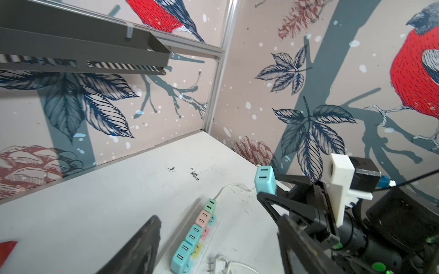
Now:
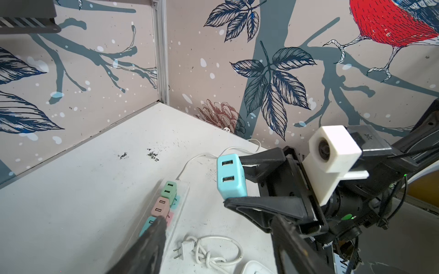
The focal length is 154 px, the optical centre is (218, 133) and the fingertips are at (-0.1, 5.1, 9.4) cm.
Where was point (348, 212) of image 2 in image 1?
[380, 261]
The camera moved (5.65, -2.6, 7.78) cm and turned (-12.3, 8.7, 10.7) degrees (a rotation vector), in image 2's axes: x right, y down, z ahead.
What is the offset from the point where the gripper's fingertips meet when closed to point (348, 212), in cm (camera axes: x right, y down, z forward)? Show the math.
In image 1: (380, 261)
Lens distortion: small, but non-square pixels can throw off triangulation
Depth by eye: about 21.1 cm
Right of the camera: about 17.8 cm
Down from the camera: about 10.2 cm
From the fingertips = (right, down, depth) - fingertips = (17.8, 10.2, 21.1) - (-0.1, 5.1, 9.4) = (17.9, 5.1, 11.7) cm
If I closed now, would that point be between the fingertips? no
